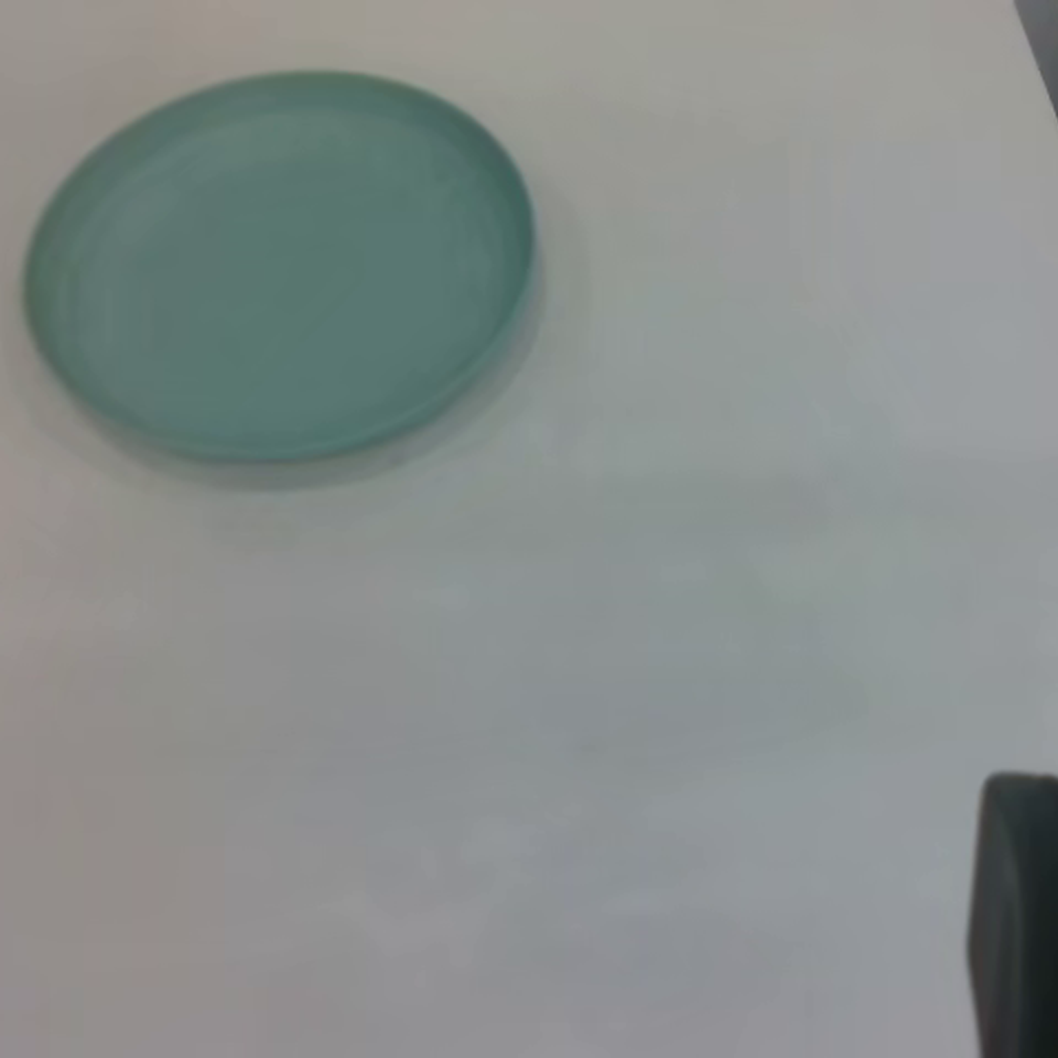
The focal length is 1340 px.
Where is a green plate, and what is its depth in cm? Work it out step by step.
Position in the image: (283, 265)
Edge pixels: (27, 266), (530, 266)
Size in the image = 530 - 27 = 503 px
Physical size ≈ 20.4 cm
Depth = focal length × physical size / size in the image = 1340 × 20.4 / 503 = 54.3 cm
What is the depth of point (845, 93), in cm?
62.8
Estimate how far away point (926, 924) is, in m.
0.435
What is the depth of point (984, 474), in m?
0.521
